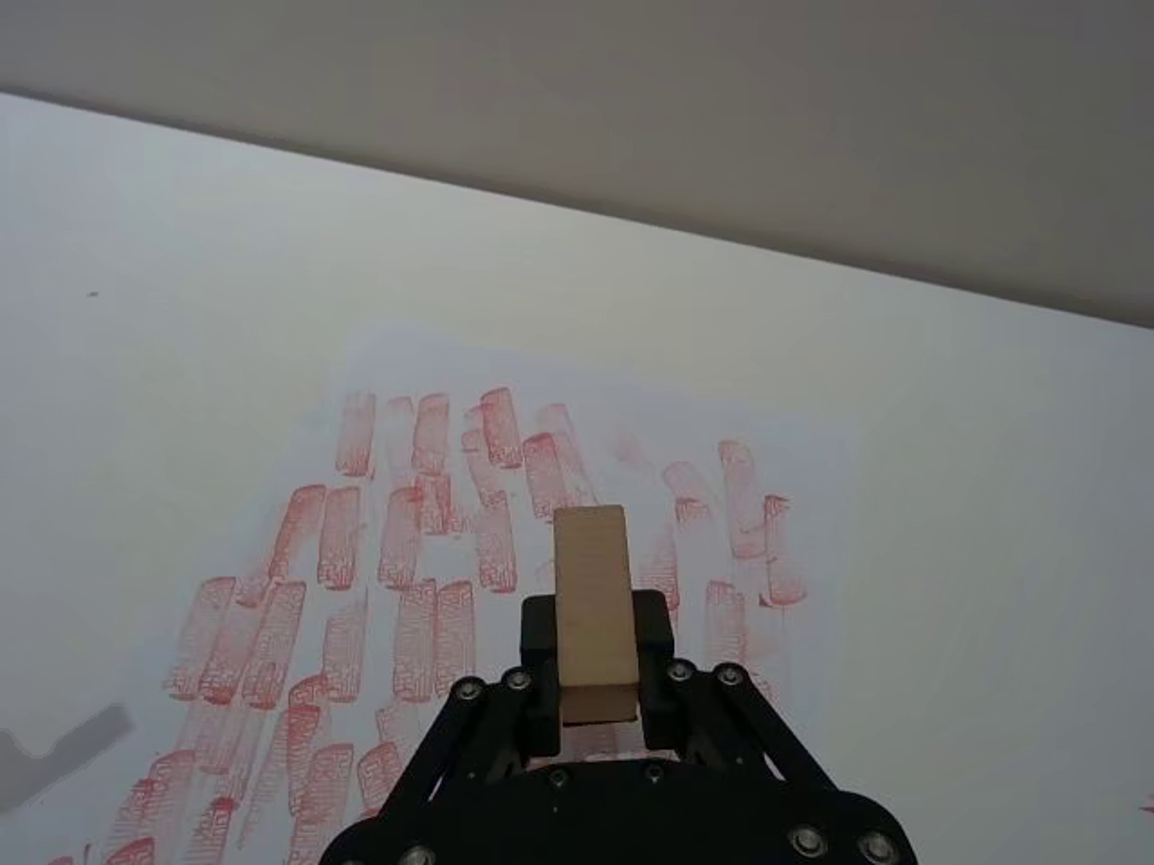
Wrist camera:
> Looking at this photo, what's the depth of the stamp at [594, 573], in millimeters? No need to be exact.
~165 mm
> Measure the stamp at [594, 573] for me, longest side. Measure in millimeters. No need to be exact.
~49 mm
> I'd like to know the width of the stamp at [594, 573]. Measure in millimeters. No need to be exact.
~17 mm
